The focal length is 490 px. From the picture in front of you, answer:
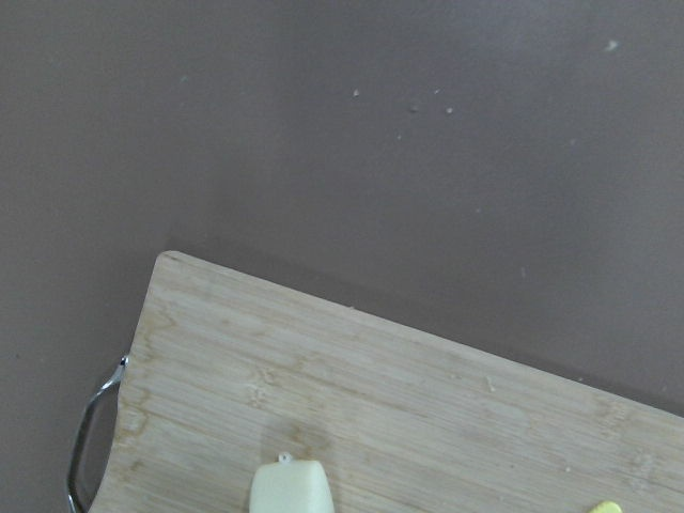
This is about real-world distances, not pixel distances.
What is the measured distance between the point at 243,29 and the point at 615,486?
303 mm

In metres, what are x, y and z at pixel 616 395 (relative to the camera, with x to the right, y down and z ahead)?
(0.140, 0.072, 0.251)

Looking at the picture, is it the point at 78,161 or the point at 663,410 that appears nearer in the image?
the point at 663,410

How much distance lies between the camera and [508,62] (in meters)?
0.257

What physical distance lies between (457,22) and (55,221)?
247mm

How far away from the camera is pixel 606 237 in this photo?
0.258m

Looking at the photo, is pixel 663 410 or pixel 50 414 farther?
pixel 50 414

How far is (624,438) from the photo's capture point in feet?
0.811

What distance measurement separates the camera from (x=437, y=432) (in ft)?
0.805

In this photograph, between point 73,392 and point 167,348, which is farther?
point 73,392

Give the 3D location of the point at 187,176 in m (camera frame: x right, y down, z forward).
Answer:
(-0.086, -0.043, 0.273)

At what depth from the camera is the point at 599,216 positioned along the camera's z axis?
25.8 centimetres

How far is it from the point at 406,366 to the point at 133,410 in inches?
5.67

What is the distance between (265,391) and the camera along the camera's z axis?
25.0cm

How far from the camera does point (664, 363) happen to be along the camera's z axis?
0.850 ft

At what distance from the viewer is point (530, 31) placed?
0.256 meters

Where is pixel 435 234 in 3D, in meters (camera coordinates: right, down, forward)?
(0.050, -0.011, 0.264)

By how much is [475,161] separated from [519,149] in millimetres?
24

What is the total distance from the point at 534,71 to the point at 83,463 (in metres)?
0.331

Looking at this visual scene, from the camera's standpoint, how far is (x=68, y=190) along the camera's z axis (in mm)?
278

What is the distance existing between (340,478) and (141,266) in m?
0.157
